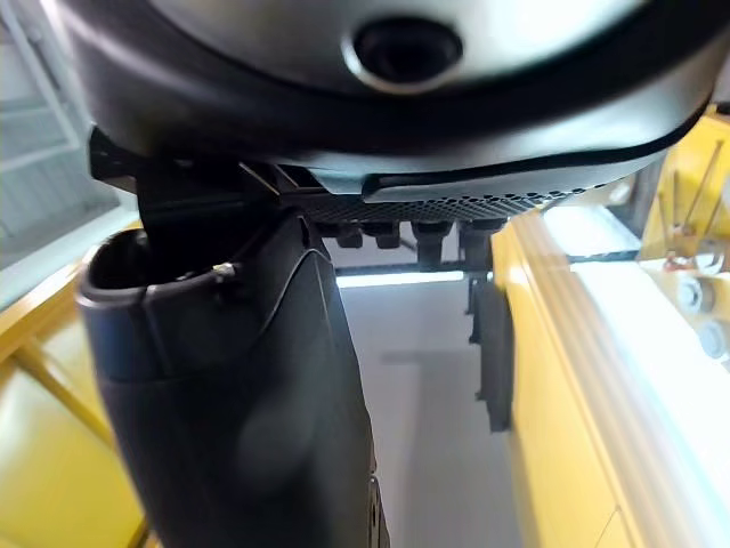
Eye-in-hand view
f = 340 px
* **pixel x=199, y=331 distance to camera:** 1.9 in
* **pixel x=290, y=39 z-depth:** 1.7 in
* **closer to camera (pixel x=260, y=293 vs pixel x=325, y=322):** pixel x=260, y=293
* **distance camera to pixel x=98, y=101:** 2.0 in
